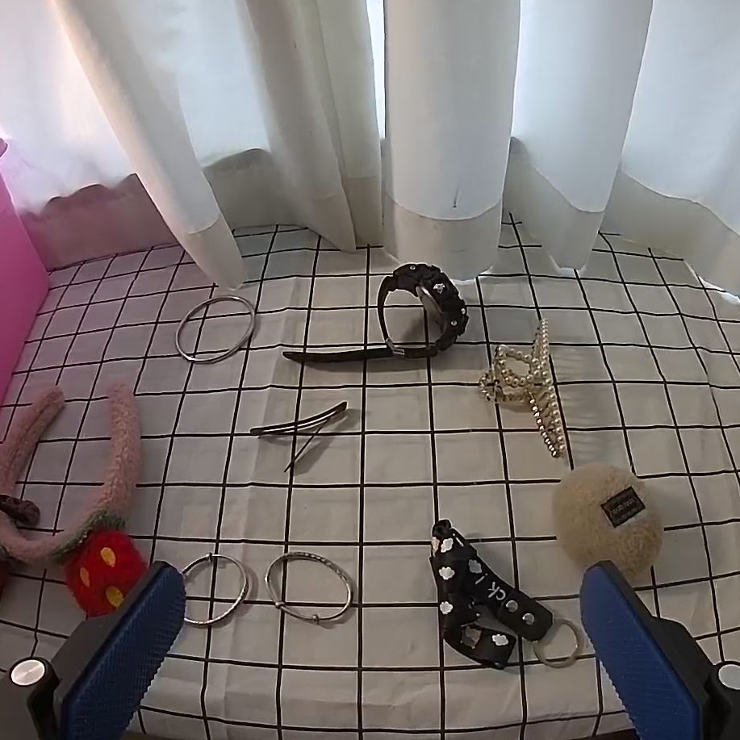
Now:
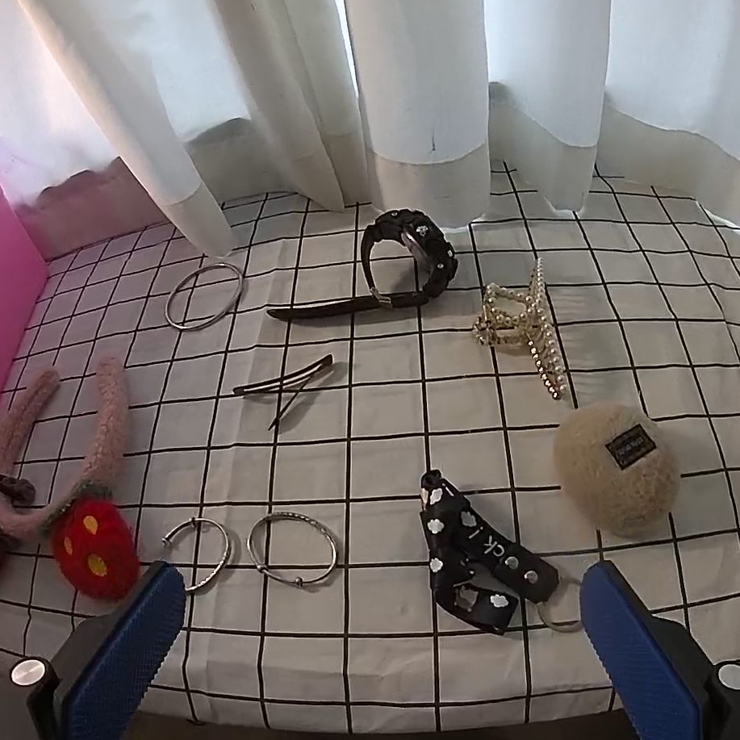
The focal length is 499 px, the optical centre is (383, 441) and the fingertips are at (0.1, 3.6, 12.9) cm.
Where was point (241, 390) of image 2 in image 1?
[258, 430]
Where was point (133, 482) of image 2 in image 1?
[146, 513]
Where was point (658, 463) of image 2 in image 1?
[646, 523]
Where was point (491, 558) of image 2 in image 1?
[493, 601]
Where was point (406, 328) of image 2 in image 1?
[416, 378]
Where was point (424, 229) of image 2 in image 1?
[441, 287]
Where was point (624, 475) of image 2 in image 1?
[616, 532]
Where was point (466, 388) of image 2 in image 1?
[473, 442]
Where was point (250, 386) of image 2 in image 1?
[267, 427]
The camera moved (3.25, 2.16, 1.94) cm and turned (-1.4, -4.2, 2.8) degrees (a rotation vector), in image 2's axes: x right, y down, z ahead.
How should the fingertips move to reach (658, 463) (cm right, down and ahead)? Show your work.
Same point in image 1: (646, 523)
Lens distortion: too large to triangulate
Estimated depth ≈ 22.8 cm
Right of the camera ≈ 14.1 cm
Down from the camera ≈ 1.1 cm
Offset = (right, down, depth) − fingertips = (14.1, 1.1, 22.8) − (0.1, 3.6, 12.9) = (14.0, -2.5, 9.9) cm
Is that point where the fingertips would close? no
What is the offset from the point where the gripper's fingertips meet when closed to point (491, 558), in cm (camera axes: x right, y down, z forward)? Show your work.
Same point in image 1: (493, 601)
Lens distortion: too large to triangulate
Estimated depth ≈ 25.2 cm
Right of the camera ≈ 5.6 cm
Down from the camera ≈ 6.1 cm
Offset = (right, down, depth) − fingertips = (5.6, 6.1, 25.2) − (0.1, 3.6, 12.9) = (5.5, 2.5, 12.3) cm
Is that point where the fingertips would close? no
